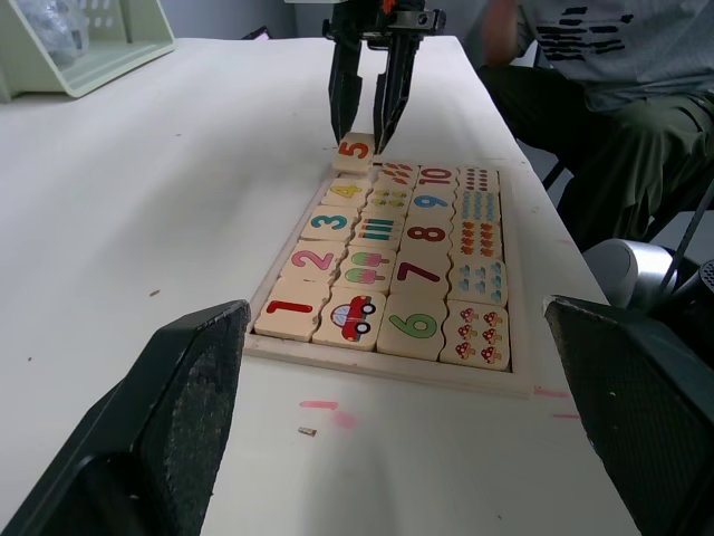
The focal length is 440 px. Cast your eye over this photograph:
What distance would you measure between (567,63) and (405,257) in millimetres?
1000

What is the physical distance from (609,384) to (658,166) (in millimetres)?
926

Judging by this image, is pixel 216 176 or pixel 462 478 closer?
pixel 462 478

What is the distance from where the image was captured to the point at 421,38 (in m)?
0.286

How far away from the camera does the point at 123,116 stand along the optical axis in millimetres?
441

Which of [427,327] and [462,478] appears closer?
[462,478]

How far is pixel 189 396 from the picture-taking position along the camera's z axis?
0.068 metres

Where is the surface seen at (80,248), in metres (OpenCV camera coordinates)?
(-0.163, -0.012, 0.257)

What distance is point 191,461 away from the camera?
6.8 cm

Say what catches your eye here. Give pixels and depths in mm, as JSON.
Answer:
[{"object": "seated person", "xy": [602, 101], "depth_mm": 978}, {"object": "puzzle board", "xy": [379, 372], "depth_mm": 179}]

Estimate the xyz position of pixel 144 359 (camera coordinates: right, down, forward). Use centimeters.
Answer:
(-3.3, 1.4, 6.8)

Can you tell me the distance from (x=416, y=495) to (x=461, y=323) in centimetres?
7.9

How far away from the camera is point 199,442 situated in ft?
0.234

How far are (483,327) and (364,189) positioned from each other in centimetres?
14.0

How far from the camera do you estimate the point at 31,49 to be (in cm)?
44.3

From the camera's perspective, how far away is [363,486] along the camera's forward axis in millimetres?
144

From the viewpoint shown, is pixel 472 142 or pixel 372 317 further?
pixel 472 142

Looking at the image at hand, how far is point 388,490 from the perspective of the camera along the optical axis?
5.62 inches
